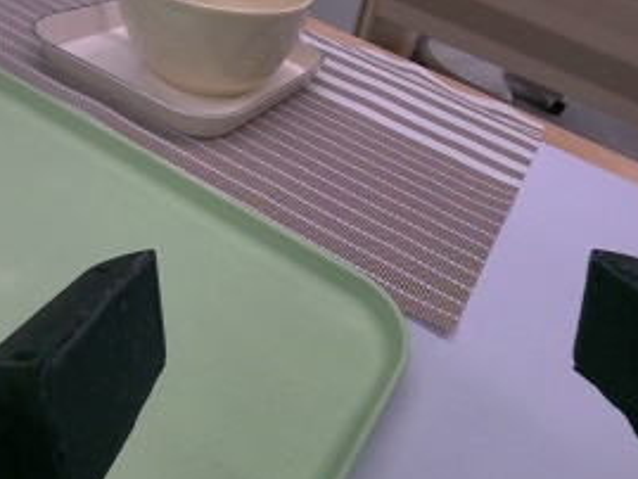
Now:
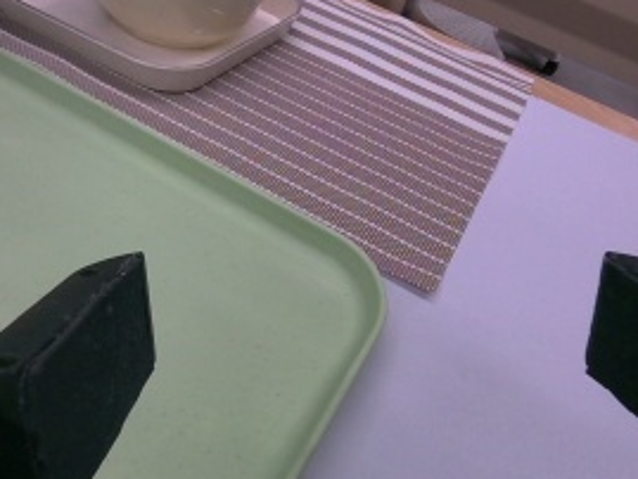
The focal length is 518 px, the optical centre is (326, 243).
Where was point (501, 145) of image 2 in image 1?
[513, 190]
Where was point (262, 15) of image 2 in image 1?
[288, 65]
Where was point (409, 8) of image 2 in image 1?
[418, 50]
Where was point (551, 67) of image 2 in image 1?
[558, 107]
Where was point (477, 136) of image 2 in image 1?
[491, 181]
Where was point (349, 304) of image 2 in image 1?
[373, 342]
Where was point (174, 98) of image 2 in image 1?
[206, 143]
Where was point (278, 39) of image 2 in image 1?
[302, 87]
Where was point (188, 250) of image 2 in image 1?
[222, 288]
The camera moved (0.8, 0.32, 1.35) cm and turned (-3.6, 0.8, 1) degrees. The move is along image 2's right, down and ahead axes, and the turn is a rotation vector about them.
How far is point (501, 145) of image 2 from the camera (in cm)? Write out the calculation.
Same point in image 1: (513, 190)
Lens distortion: small
With the camera's turn undone = (513, 190) rotated by (3.6, -0.8, -1) degrees = (505, 154)
Disparity in y = 154 - 145 = 9 px, too small to triangulate
Estimated depth: about 31.9 cm
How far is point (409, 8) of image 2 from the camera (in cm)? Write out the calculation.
Same point in image 1: (418, 50)
Lens distortion: small
With the camera's turn undone = (418, 50) rotated by (3.6, -0.8, -1) degrees = (409, 11)
Disparity in y = 11 - 8 = 3 px, too small to triangulate
Estimated depth: about 182.9 cm
